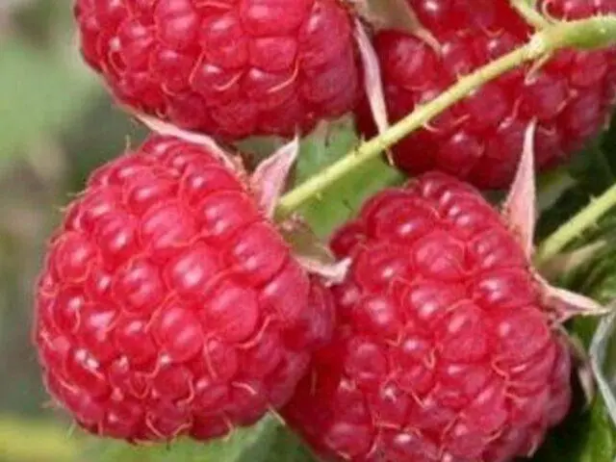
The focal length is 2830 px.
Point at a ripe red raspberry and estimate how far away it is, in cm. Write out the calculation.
Position in the image: (173, 301)
Endpoints: (139, 148), (205, 437)
Size in the image = √((205 − 139)² + (437 − 148)²) = 296 px
Real size ≈ 2.0 cm
Distance from the camera = focal length × real size ÷ size in the image = 2830 × 2.0 ÷ 296 = 19.1 cm
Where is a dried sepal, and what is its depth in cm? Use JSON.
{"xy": [524, 196], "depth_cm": 19.7}
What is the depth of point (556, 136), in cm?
20.3
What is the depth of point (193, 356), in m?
0.188
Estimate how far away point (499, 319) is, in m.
0.193
